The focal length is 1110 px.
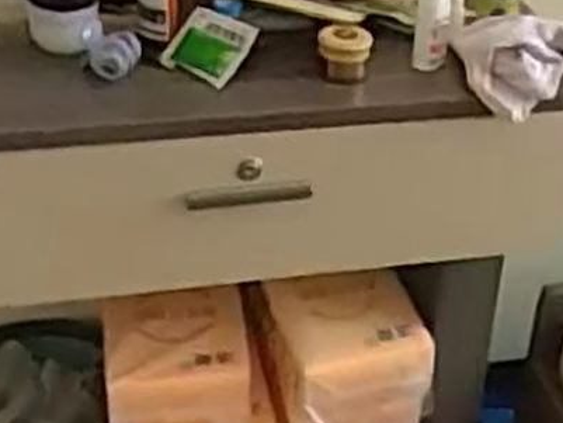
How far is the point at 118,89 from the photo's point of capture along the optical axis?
3.344ft

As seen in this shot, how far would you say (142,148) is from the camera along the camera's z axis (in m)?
1.002

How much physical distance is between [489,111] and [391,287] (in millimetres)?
298

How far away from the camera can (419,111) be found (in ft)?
3.382

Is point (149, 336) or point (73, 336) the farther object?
point (73, 336)

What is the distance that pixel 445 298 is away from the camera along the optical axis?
123.9cm

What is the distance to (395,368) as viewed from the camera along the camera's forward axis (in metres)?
1.257

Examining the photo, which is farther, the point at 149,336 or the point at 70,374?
the point at 70,374

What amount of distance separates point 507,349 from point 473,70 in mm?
800

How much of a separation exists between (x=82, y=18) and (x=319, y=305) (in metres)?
0.434

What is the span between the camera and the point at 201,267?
1074 mm

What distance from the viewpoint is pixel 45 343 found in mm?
1523

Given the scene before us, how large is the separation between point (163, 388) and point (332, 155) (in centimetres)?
36.7

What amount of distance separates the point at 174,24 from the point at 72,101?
14.9cm

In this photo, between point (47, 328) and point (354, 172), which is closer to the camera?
point (354, 172)

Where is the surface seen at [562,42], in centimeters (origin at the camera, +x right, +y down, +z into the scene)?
(28.6, -17.1, 110.6)

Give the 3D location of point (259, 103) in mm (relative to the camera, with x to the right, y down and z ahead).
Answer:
(-21, -100, 1027)

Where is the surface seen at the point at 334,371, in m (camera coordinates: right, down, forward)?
(0.060, 0.178, 1.241)

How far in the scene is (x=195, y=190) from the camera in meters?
1.026

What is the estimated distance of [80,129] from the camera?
993 mm

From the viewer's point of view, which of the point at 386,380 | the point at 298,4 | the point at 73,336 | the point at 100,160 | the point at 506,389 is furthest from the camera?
the point at 506,389

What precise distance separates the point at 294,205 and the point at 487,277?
278mm

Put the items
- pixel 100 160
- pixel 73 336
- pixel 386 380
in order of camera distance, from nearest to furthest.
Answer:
1. pixel 100 160
2. pixel 386 380
3. pixel 73 336
